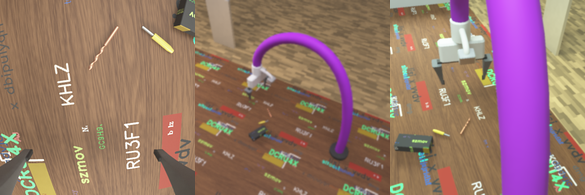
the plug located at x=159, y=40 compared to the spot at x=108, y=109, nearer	plug located at x=159, y=40
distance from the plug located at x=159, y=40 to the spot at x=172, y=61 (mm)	36
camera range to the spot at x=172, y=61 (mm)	216
